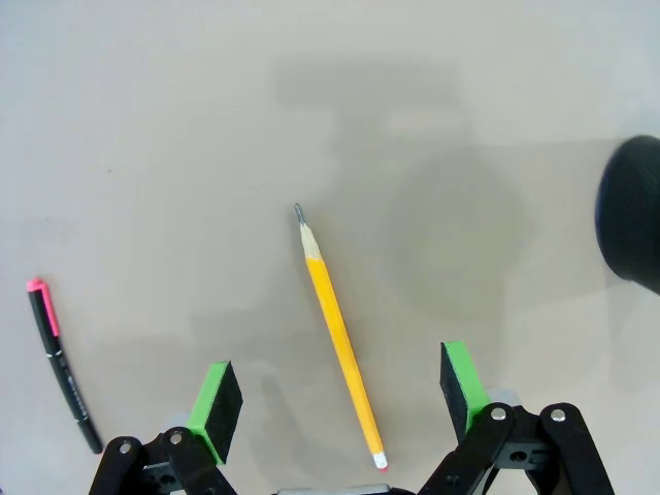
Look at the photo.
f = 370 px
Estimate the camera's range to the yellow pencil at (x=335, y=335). 173 mm
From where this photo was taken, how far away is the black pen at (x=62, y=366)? 188 mm
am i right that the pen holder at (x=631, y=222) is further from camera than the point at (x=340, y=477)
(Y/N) N
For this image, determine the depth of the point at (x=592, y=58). 136 mm
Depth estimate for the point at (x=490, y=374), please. 183 mm
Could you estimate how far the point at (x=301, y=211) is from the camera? 162 mm
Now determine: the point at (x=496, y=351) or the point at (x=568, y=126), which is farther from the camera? the point at (x=496, y=351)
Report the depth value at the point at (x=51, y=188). 165 mm
